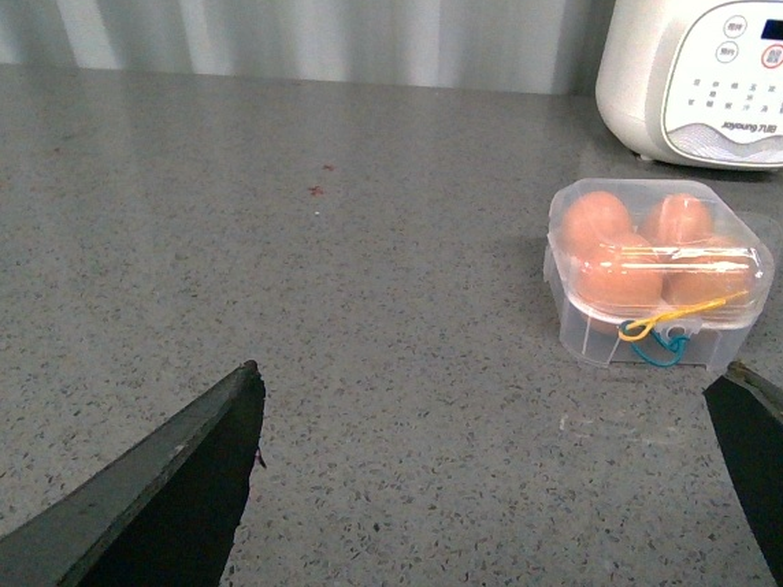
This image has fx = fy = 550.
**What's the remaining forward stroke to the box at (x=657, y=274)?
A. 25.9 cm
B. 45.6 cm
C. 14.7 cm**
C. 14.7 cm

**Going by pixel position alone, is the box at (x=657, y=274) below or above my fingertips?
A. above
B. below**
A. above

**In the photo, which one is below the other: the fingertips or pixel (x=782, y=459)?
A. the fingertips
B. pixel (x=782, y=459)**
B. pixel (x=782, y=459)

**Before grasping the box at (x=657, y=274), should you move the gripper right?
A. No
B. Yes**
B. Yes

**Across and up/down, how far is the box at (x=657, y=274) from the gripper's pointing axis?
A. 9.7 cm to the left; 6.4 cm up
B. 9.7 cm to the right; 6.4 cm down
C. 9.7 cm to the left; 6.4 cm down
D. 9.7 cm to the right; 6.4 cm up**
B. 9.7 cm to the right; 6.4 cm down

